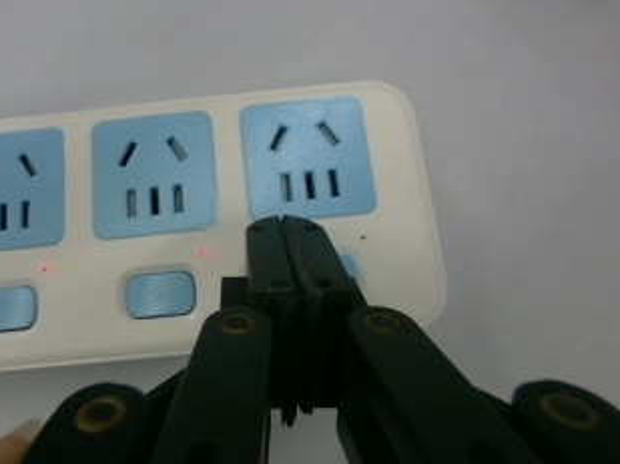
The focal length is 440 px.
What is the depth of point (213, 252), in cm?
11.6
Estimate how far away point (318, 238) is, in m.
0.091
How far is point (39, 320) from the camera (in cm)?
11.4
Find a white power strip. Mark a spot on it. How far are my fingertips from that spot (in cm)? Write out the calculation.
Where the fingertips would meet: pixel (284, 252), depth ≈ 11.4 cm
White power strip: pixel (133, 223), depth ≈ 11.8 cm
Forward = object depth − fingertip depth = 11.8 − 11.4 = 0.4 cm
Right of the fingertips ≈ -4.0 cm
Down from the fingertips ≈ -0.7 cm
Straight-line distance = √(forward² + right² + down²) = √(0.4² + (-4.0)² + (-0.7)²) = 4.1 cm
